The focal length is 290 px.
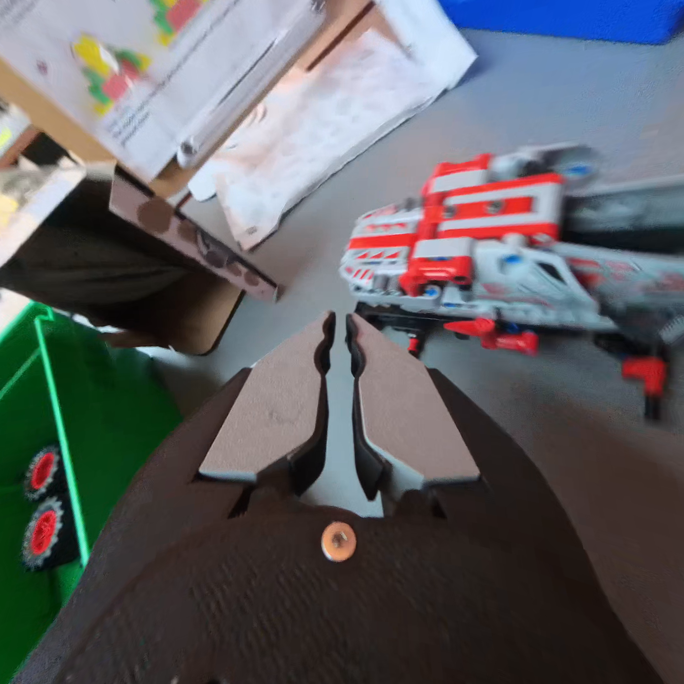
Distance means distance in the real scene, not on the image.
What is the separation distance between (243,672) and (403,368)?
7.5 centimetres

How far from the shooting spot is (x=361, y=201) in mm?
268

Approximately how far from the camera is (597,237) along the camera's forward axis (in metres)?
0.122

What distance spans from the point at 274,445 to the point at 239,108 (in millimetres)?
352

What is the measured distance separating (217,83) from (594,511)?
43.6cm

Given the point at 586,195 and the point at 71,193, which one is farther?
the point at 71,193

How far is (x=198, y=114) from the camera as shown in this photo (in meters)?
0.283

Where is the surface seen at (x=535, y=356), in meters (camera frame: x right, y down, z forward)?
(0.112, 0.008, 0.166)

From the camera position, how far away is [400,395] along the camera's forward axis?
0.279 ft

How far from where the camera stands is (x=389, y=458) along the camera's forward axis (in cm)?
6.7

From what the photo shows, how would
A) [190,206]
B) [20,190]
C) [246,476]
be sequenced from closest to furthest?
[246,476] → [20,190] → [190,206]

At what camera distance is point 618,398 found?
0.476ft

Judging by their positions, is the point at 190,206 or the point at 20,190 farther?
the point at 190,206

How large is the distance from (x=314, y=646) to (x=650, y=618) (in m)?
0.167

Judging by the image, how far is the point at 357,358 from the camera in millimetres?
106

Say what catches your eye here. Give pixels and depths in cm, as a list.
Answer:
- blue bin (573, 18): 22.3 cm
- booklet (122, 74): 26.0 cm
- green bin (111, 388): 21.2 cm

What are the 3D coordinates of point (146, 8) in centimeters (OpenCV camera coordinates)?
(-17.2, -29.3, 25.2)

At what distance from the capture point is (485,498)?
6.0cm
